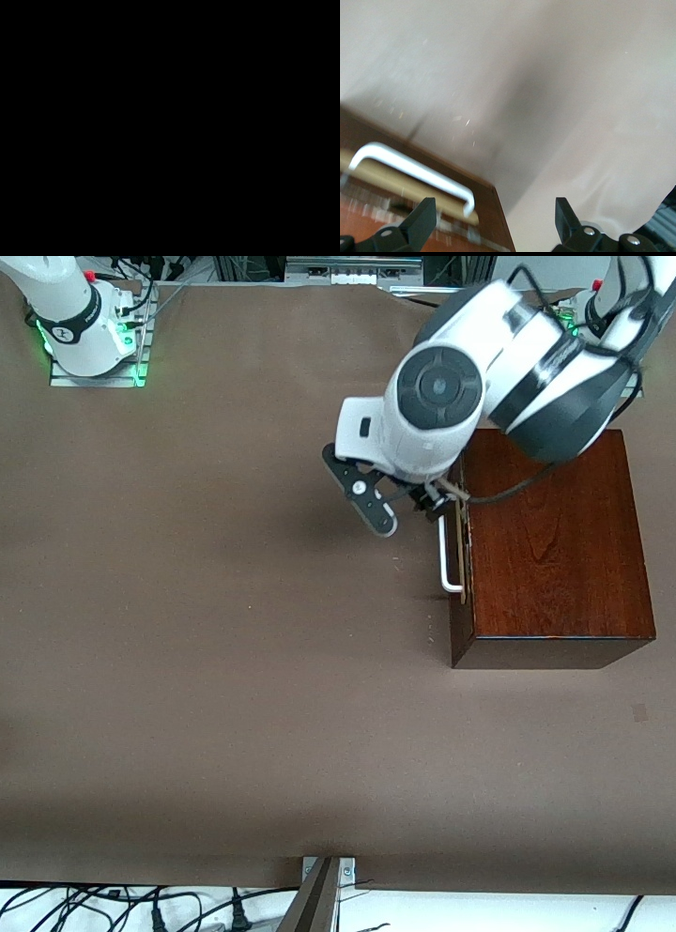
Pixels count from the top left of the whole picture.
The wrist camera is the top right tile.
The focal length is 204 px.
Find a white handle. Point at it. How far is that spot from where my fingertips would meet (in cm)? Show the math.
Where the fingertips would meet: pixel (496, 205), depth ≈ 16.4 cm
White handle: pixel (413, 170), depth ≈ 26.0 cm
Ahead = object depth - fingertip depth = 26.0 - 16.4 = 9.6 cm
Right of the fingertips ≈ -11.3 cm
Down from the fingertips ≈ -0.8 cm
Total distance = sqrt(ahead^2 + right^2 + down^2) = sqrt(9.6^2 + (-11.3)^2 + (-0.8)^2) = 14.8 cm
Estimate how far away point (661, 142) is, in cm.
56.6
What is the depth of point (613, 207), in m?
0.59
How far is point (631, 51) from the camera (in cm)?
46.4
